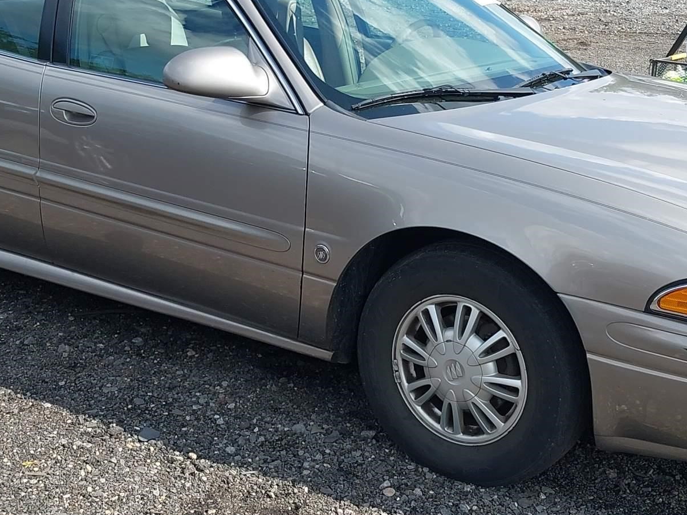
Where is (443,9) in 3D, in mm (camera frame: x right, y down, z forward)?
(387, -961, 4381)

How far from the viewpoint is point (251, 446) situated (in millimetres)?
3749

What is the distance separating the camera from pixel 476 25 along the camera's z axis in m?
4.41

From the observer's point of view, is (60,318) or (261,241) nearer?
(261,241)

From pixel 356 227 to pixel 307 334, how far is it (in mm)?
447

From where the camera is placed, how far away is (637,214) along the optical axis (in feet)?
10.2

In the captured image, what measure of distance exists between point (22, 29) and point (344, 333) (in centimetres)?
180

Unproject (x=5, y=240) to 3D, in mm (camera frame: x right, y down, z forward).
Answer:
(-1333, -69, 4542)

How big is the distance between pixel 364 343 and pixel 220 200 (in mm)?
686

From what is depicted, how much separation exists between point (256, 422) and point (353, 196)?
90cm

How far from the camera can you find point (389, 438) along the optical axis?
378 cm

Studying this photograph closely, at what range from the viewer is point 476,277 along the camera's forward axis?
3304mm

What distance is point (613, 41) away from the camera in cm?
1341

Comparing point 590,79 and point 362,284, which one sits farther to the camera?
point 590,79

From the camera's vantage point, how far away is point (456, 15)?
4.40 metres

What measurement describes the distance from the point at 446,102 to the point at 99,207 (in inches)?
51.7

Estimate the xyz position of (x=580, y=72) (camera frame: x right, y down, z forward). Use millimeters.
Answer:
(929, -726, 4440)

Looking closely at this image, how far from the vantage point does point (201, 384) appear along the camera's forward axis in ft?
13.7

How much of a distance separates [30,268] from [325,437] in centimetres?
147

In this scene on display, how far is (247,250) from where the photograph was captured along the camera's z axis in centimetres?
380

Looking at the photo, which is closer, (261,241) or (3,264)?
(261,241)
